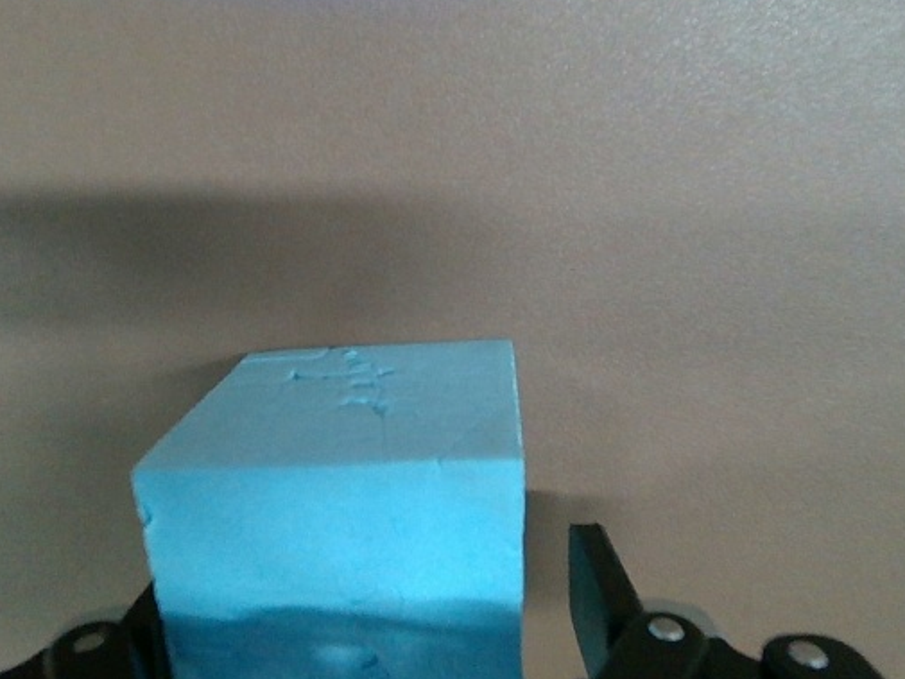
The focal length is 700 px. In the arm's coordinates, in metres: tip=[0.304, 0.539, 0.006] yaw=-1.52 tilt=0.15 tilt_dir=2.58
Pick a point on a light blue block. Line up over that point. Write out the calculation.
Light blue block: pixel (337, 477)
Where the gripper would land: (399, 543)
Error right in the picture ≈ -0.002 m
Error up in the picture ≈ 0.044 m
Picture right, in the arm's axes = (cos(yaw), sin(yaw)) = (cos(-1.52), sin(-1.52)) = (0.051, -0.999)
Picture up, in the arm's axes = (-sin(yaw), cos(yaw)) = (0.999, 0.051)
Move = error right × picture right + error up × picture up = -0.002 × (0.051, -0.999) + 0.044 × (0.999, 0.051) = (0.044, 0.004) m
New position = tip + move = (0.304, 0.539) + (0.044, 0.004) = (0.348, 0.543) m
Distance to move = √(0.044² + 0.004²) = 0.044 m
Already lined up (within 0.02 m)? 0.044 ≥ 0.02, so no
